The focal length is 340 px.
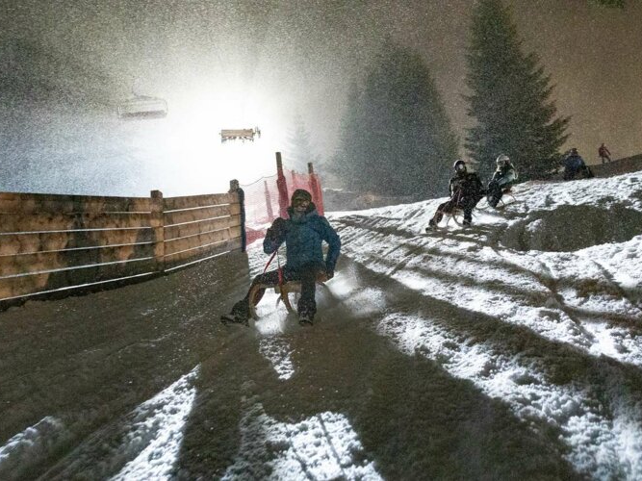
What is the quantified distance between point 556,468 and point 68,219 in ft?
19.8

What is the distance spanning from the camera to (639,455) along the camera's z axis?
145 cm

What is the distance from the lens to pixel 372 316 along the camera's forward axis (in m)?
3.67

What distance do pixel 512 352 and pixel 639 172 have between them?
10211 mm

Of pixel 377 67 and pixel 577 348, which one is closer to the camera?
pixel 577 348

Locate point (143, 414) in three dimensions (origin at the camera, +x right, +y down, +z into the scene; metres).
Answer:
(-1.15, 1.12, 2.12)

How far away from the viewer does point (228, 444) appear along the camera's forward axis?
5.77 ft

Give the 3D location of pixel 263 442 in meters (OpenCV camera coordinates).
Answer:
(-0.31, 1.04, 1.76)

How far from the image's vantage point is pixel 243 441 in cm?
178

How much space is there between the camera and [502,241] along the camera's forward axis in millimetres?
6510

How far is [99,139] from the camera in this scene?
3417 centimetres

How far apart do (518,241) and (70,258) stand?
764 cm

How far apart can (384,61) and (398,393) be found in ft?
128

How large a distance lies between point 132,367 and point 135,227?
3984 mm

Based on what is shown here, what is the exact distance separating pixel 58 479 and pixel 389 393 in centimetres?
178

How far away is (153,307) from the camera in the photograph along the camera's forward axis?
15.5ft

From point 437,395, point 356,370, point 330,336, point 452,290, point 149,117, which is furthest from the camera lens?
point 149,117

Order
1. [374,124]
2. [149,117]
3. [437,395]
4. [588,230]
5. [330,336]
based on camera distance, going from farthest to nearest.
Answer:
1. [374,124]
2. [149,117]
3. [588,230]
4. [330,336]
5. [437,395]

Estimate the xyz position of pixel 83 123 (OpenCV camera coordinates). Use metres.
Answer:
(-20.79, -10.19, 28.17)

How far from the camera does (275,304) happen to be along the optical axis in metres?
4.52

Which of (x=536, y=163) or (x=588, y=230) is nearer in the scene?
(x=588, y=230)

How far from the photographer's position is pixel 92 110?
1019 inches

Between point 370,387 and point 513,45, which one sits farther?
point 513,45
